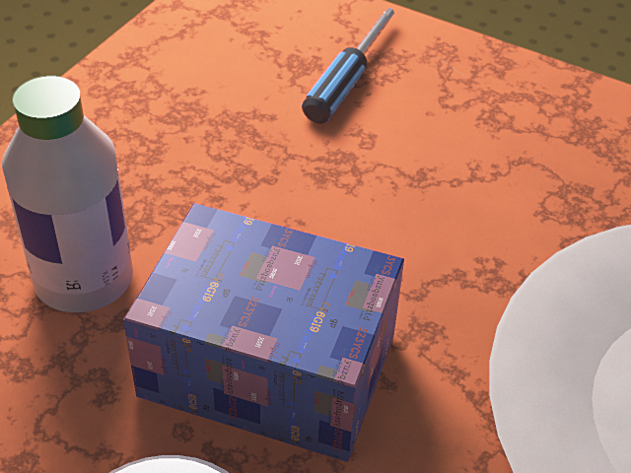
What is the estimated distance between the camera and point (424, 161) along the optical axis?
629 millimetres

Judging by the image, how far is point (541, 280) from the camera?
1.773 feet

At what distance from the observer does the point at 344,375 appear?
44.1 cm

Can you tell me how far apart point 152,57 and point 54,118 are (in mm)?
242

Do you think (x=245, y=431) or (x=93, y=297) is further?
(x=93, y=297)

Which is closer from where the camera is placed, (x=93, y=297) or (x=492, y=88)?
(x=93, y=297)

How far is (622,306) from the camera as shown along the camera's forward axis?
543 millimetres

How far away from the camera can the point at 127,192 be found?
60.2 centimetres

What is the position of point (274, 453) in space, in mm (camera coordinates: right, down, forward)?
(-19, 102, 484)

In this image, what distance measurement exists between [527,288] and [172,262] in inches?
7.33

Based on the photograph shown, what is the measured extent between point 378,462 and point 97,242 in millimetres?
174

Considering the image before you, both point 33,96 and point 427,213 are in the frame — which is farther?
point 427,213

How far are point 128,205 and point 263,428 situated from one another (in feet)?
0.58

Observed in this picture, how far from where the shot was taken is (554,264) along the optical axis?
1.796 feet

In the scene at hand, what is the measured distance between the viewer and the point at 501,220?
1.954ft

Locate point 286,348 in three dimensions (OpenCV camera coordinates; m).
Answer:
(-0.013, 0.049, 0.450)

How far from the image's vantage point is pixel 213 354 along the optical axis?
455 mm
